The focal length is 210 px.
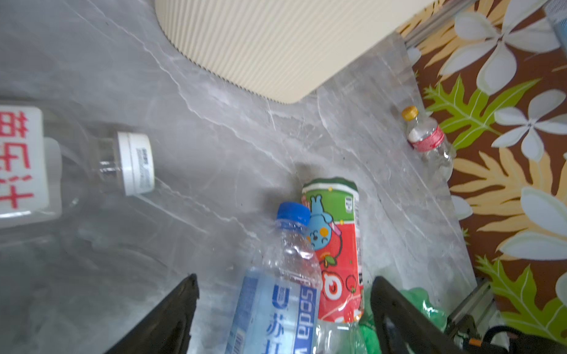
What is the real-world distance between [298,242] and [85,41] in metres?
0.233

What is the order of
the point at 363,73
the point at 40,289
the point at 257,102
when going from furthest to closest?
the point at 363,73 > the point at 257,102 > the point at 40,289

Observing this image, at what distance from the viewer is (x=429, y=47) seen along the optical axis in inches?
26.99

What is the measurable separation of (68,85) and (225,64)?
125 mm

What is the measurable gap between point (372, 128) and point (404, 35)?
54.2 cm

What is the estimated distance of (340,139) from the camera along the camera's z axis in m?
0.331

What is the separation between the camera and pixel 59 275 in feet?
0.418

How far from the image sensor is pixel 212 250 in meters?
0.181

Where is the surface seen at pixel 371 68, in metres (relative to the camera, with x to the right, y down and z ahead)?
(0.202, -0.232, 0.467)

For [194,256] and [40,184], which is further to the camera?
[194,256]

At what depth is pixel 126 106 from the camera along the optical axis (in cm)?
17.0

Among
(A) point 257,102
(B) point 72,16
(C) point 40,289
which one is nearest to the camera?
(C) point 40,289

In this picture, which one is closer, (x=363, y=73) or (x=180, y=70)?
(x=180, y=70)

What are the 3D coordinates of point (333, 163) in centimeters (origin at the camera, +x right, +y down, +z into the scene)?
(7.4, -1.8, 30.6)

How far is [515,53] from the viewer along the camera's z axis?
20.61 inches

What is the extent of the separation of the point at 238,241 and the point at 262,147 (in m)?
0.101

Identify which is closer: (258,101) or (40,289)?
(40,289)

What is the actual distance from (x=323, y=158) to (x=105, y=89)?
24.3cm

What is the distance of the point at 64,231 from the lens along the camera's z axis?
0.133m

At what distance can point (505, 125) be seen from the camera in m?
0.535

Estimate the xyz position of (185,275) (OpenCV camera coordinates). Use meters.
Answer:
(-0.078, 0.074, 0.165)

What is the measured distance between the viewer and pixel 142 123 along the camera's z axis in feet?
0.570

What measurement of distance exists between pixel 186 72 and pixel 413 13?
21.0 cm
